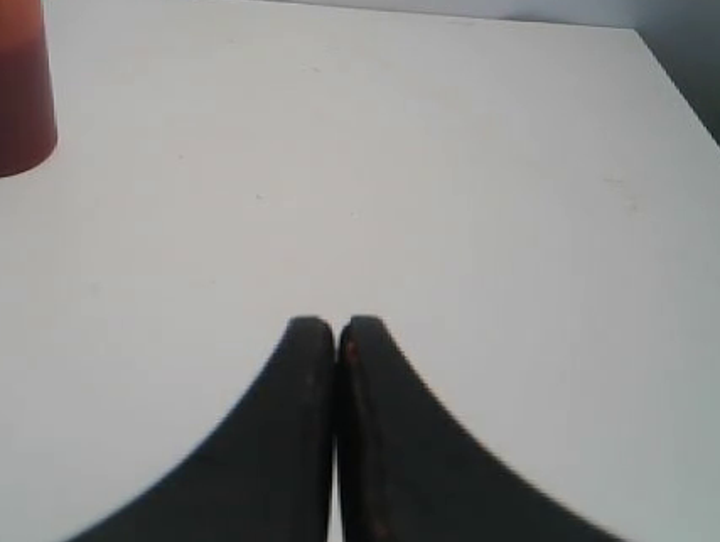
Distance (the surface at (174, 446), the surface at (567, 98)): 411 millimetres
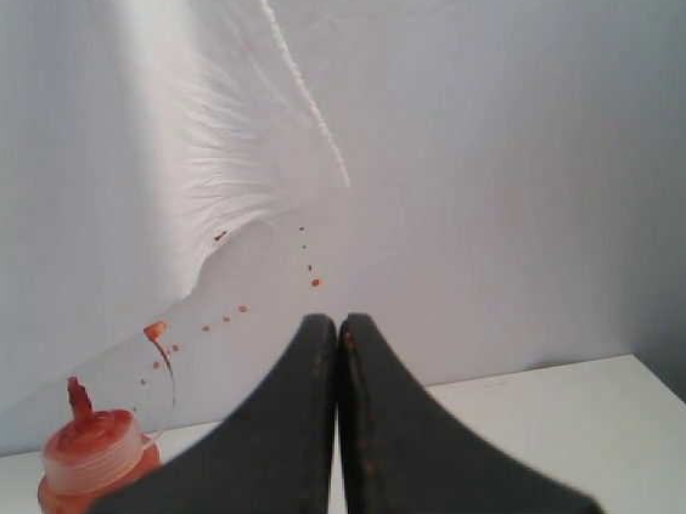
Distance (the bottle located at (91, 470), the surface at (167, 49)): 343 millimetres
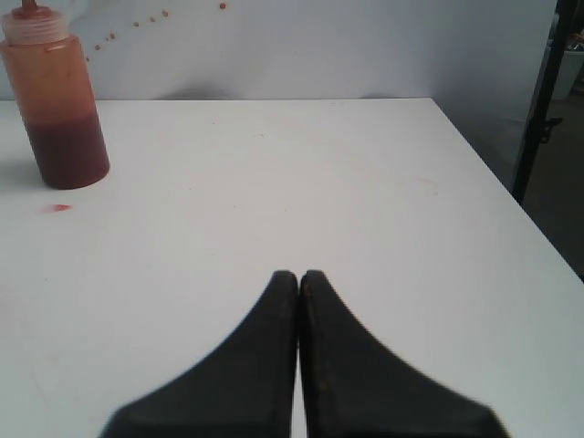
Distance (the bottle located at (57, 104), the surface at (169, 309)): 208 millimetres
